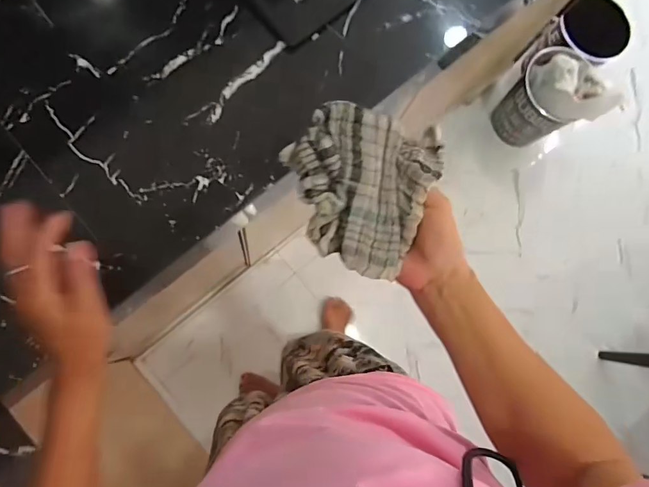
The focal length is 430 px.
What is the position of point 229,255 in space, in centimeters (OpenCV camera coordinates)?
(-25.0, 3.4, 111.6)

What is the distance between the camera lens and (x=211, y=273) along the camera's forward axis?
1.085 meters

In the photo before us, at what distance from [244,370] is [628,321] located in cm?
124.4

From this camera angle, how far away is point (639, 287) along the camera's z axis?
1.466m

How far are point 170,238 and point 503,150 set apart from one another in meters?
1.264

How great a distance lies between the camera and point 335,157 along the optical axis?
1.322ft

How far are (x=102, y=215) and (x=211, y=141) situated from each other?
0.146m

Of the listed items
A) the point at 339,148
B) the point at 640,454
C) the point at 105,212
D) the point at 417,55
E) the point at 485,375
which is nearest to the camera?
the point at 485,375

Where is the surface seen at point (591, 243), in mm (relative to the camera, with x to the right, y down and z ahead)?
(858, 4, 1439)

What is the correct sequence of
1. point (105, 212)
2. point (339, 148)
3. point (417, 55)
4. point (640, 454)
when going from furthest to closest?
point (640, 454), point (417, 55), point (105, 212), point (339, 148)

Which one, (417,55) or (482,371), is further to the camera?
(417,55)

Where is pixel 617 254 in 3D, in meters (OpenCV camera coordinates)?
(0.949, 0.040, 1.449)

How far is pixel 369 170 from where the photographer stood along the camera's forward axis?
15.68 inches

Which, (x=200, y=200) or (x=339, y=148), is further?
(x=200, y=200)

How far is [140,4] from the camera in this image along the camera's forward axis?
517mm

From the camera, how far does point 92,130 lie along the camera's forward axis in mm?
484

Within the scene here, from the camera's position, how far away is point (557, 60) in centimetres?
125.7

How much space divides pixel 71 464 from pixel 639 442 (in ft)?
5.156

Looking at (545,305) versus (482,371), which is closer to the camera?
(482,371)

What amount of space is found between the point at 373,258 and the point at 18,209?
0.320 m

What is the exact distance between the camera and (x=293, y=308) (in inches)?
50.98

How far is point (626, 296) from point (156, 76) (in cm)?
155.5

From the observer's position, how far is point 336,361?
0.651 m
